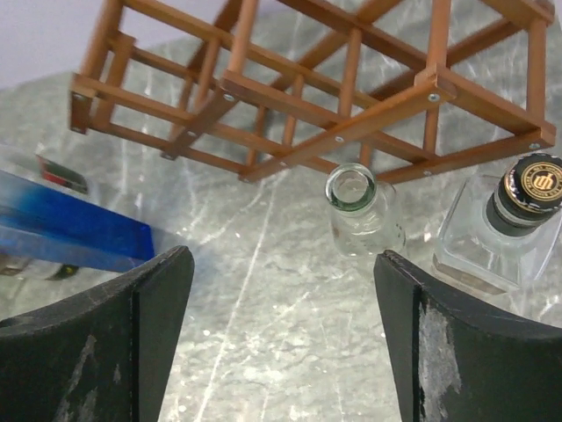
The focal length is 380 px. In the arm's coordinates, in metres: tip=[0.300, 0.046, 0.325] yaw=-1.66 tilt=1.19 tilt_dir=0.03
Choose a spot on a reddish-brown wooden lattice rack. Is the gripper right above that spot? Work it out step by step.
Reddish-brown wooden lattice rack: pixel (429, 85)
Where the gripper would land: (368, 303)
Gap right in the image ≈ 0.069 m
Gap up in the image ≈ 0.123 m
Image right, in the arm's axes = (cos(yaw), sin(yaw)) = (cos(-1.66), sin(-1.66)) = (-0.089, -0.996)
Image up, in the arm's axes = (-sin(yaw), cos(yaw)) = (0.996, -0.089)
Move = gap right × image right + gap up × image up = 0.069 × (-0.089, -0.996) + 0.123 × (0.996, -0.089) = (0.116, -0.080) m
Goal = tip + move = (0.300, 0.046) + (0.116, -0.080) = (0.416, -0.034) m
Length of the move = √(0.116² + (-0.080)²) = 0.141 m
Lined up (within 0.02 m)? 0.141 ≥ 0.02, so no
